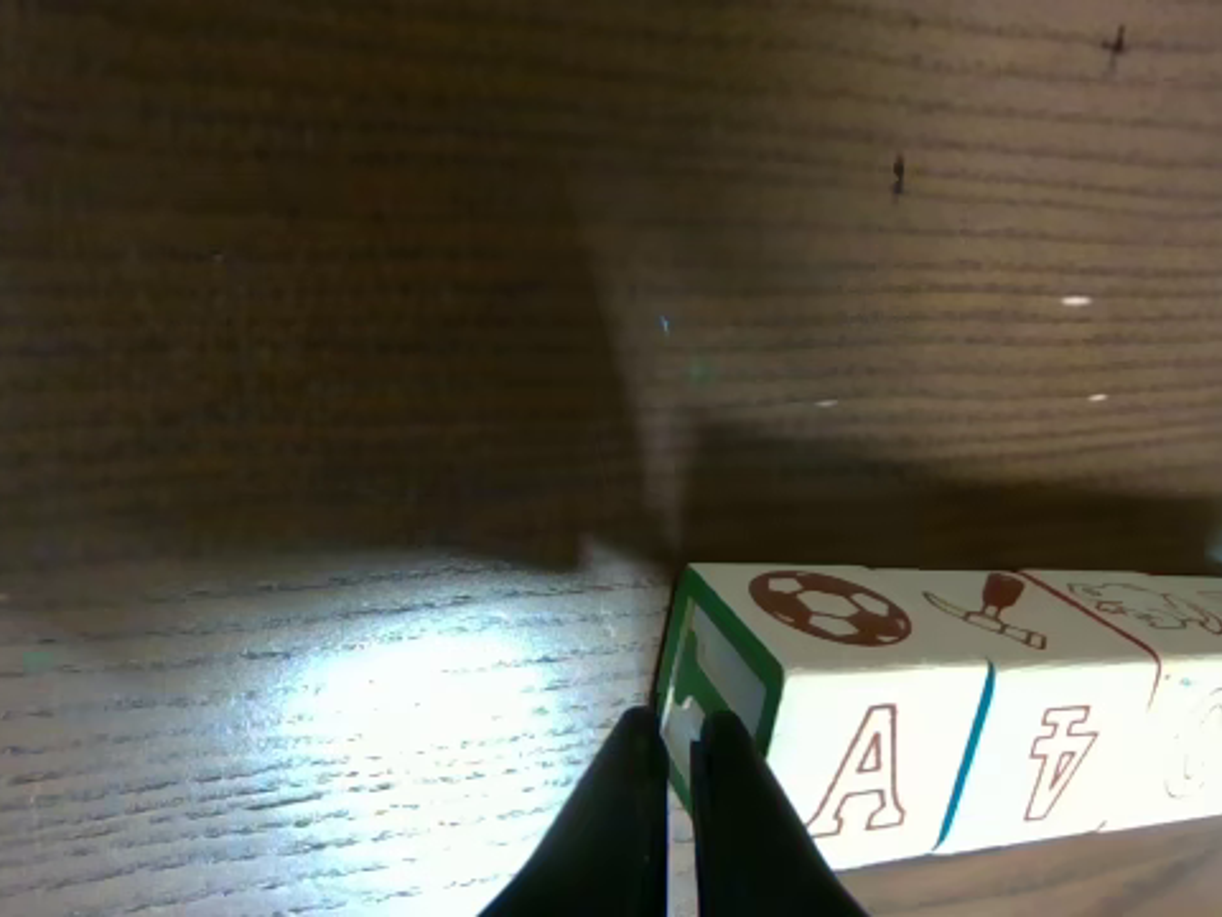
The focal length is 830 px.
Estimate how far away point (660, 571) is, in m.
0.116
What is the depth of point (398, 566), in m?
0.102
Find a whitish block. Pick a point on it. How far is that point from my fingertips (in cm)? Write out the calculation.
Where the fingertips would meet: pixel (671, 753), depth ≈ 9.5 cm
Whitish block: pixel (795, 648), depth ≈ 9.6 cm
Forward = object depth - fingertip depth = 9.6 - 9.5 = 0.1 cm
Right of the fingertips ≈ 1.4 cm
Down from the fingertips ≈ -1.2 cm
Distance = √(forward² + right² + down²) = √(0.1² + 1.4² + (-1.2)²) = 1.8 cm
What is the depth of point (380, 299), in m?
0.092
